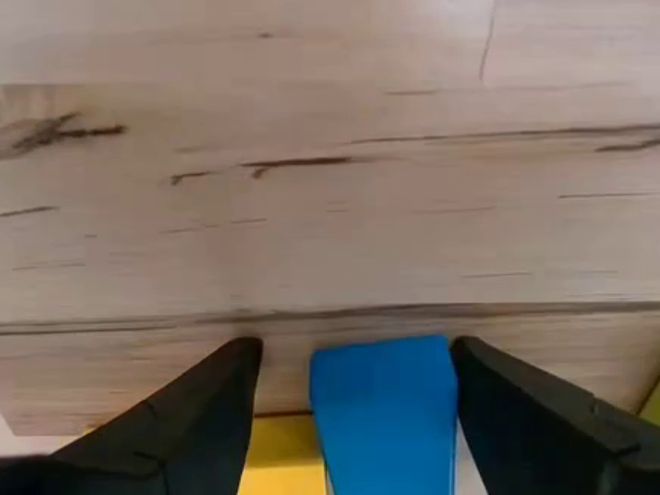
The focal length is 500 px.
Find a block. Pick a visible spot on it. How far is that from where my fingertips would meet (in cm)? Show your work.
Where the fingertips would meet: pixel (361, 357), depth ≈ 10.9 cm
Block: pixel (382, 383), depth ≈ 9.8 cm
Ahead = object depth - fingertip depth = 9.8 - 10.9 = -1.1 cm
Right of the fingertips ≈ 0.3 cm
Down from the fingertips ≈ 0.3 cm
Distance = √(ahead² + right² + down²) = √((-1.1)² + 0.3² + 0.3²) = 1.2 cm
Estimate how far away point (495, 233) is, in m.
0.088
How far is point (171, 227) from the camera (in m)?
0.085
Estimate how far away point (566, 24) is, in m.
0.067
